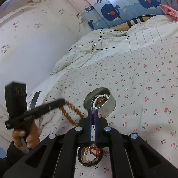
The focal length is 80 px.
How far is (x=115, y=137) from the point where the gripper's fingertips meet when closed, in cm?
6.7

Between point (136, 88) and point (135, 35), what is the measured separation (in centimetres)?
43.0

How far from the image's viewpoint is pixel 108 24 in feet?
2.457

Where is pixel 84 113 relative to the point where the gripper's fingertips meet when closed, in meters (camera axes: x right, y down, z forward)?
(-0.026, 0.051, 0.183)

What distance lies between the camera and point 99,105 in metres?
0.283

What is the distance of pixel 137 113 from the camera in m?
0.169

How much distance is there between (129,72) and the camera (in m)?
0.309

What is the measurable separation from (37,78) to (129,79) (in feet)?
2.660

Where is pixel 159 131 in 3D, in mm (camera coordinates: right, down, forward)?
(142, 85, 109)

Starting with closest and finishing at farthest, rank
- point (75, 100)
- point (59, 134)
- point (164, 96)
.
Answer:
1. point (164, 96)
2. point (59, 134)
3. point (75, 100)

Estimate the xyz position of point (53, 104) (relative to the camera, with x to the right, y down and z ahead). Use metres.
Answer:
(-0.081, 0.036, 0.181)

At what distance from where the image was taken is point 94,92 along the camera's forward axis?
31.0 centimetres

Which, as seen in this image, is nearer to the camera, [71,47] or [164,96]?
[164,96]

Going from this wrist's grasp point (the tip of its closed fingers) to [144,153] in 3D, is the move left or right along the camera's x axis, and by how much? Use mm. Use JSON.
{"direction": "right", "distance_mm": 39}

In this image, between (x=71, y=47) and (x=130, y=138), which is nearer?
(x=130, y=138)

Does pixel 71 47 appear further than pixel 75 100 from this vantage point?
Yes

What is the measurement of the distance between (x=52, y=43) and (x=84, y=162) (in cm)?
109.9

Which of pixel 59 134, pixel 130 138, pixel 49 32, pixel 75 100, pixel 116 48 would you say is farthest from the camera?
pixel 49 32

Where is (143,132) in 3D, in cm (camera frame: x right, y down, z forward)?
(11.0, 8.8, 12.8)

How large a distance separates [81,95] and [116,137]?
342mm

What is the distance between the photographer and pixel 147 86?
204 millimetres

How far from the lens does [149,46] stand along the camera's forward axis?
0.319 meters

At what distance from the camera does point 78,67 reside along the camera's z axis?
76.0 centimetres

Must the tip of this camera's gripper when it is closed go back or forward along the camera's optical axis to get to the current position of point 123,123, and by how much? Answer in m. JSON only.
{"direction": "forward", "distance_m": 0.053}

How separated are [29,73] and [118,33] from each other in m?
0.966

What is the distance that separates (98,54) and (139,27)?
471 mm

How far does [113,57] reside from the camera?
0.466 metres
